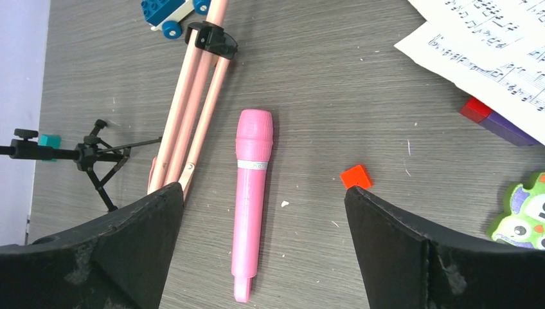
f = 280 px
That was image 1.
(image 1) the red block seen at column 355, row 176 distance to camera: 28.5 cm
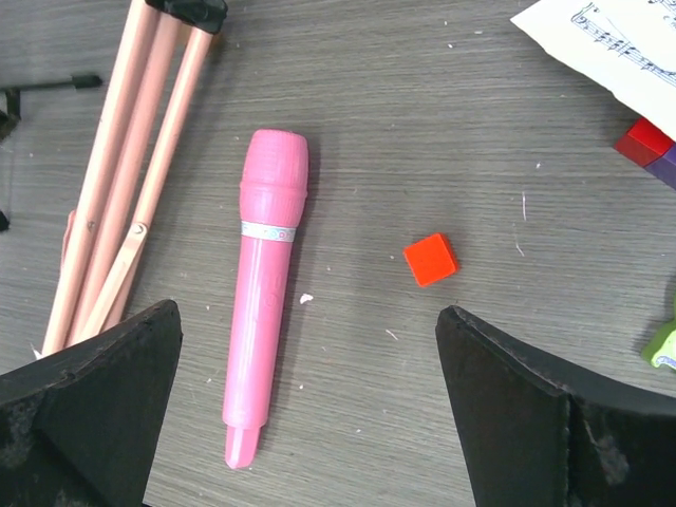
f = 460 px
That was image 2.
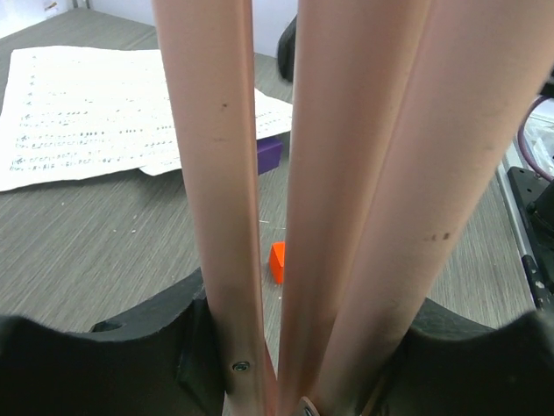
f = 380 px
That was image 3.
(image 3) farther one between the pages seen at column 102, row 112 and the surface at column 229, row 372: the pages seen at column 102, row 112
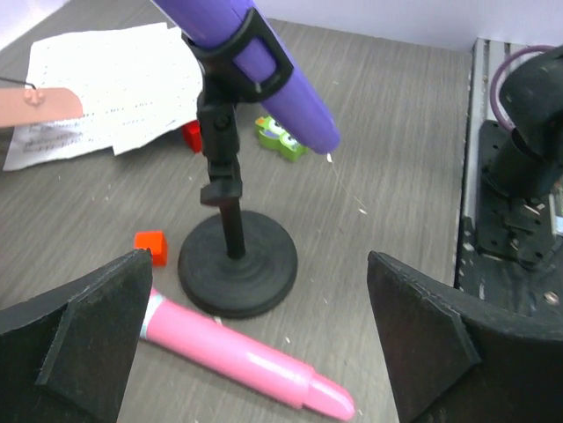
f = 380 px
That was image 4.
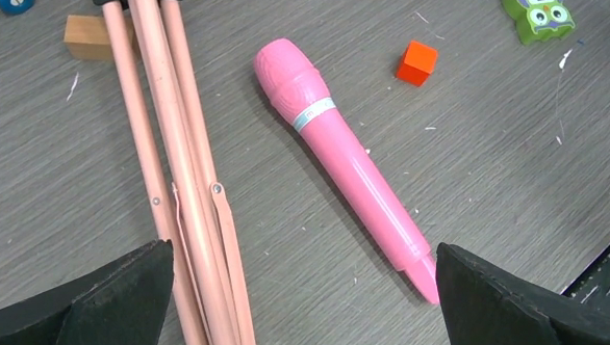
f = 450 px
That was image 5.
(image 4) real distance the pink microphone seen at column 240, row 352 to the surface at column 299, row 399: 5.4 cm
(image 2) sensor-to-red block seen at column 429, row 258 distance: 27.1 cm
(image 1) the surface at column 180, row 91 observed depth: 31.3 cm
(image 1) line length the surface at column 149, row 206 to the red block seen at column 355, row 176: 22.1 cm
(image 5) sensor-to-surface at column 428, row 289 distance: 32.8 cm
